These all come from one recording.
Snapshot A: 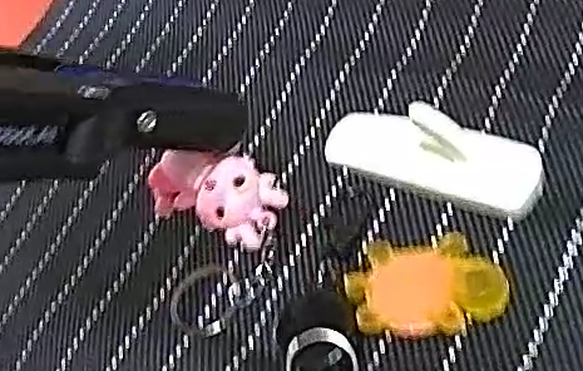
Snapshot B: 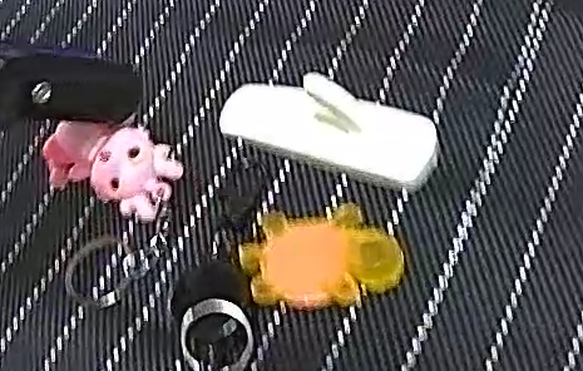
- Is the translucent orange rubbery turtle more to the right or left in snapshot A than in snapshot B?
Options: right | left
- right
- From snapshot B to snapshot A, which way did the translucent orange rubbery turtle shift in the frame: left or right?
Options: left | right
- right
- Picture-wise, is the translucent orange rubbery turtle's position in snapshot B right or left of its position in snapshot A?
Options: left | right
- left
